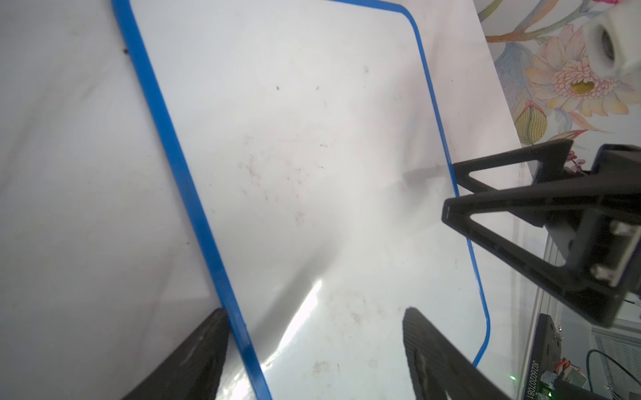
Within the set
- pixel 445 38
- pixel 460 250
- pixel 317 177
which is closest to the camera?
pixel 317 177

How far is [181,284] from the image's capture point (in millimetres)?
90

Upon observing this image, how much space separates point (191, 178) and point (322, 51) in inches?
4.14

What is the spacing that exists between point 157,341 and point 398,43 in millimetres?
234

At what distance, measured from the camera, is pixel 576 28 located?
30.9cm

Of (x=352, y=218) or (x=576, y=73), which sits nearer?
(x=352, y=218)

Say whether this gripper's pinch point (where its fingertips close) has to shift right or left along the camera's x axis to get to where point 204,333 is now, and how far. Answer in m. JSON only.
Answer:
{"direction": "left", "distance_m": 0.040}

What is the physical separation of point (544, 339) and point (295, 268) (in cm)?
39.5

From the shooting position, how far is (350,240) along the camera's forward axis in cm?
13.8

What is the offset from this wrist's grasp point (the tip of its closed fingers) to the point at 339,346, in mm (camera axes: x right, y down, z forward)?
(12, 31, 33)

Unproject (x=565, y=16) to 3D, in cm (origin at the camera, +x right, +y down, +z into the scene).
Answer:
(34.2, -23.2, 30.9)

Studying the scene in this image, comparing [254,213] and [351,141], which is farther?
[351,141]

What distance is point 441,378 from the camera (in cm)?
6.9

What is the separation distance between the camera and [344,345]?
13.0cm

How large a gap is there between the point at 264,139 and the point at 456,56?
0.843 feet

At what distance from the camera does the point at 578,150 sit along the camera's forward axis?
0.374 meters

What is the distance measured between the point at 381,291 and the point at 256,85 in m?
0.139

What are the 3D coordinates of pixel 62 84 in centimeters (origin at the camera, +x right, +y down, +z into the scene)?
(-8.5, -3.4, 7.4)

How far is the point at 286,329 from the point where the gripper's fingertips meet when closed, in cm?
2.6

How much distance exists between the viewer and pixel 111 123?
0.081 m

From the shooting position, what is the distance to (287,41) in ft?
0.412

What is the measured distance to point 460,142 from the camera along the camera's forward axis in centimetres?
23.4

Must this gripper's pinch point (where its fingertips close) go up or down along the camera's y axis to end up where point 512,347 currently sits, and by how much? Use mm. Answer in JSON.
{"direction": "down", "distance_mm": 117}

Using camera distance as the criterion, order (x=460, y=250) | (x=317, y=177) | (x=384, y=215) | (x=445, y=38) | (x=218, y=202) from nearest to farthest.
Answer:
(x=218, y=202)
(x=317, y=177)
(x=384, y=215)
(x=460, y=250)
(x=445, y=38)

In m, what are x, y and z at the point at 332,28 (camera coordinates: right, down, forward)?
(0.009, -0.101, 0.145)

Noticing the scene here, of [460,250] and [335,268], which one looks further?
[460,250]

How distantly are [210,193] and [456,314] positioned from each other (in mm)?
221
